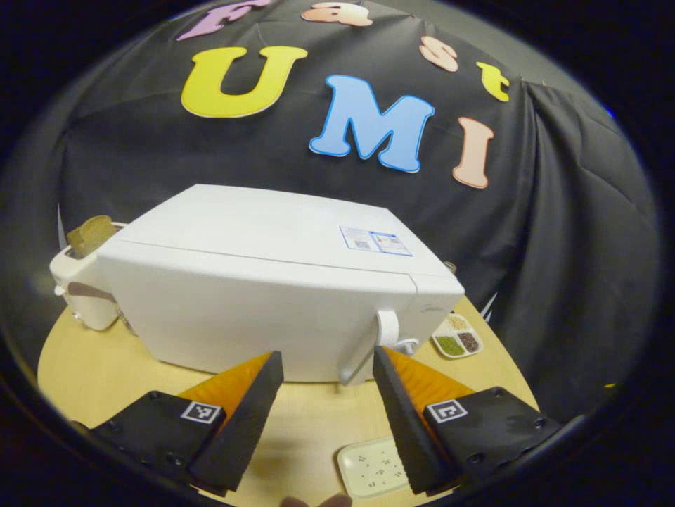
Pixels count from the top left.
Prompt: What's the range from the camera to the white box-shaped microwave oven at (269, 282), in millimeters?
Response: 185

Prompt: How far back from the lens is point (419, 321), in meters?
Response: 0.253

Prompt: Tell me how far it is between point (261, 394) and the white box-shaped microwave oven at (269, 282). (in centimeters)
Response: 11.0

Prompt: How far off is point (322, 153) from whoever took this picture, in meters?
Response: 0.586

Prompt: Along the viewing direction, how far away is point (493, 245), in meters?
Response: 0.822

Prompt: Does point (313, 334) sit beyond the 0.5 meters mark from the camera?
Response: No.

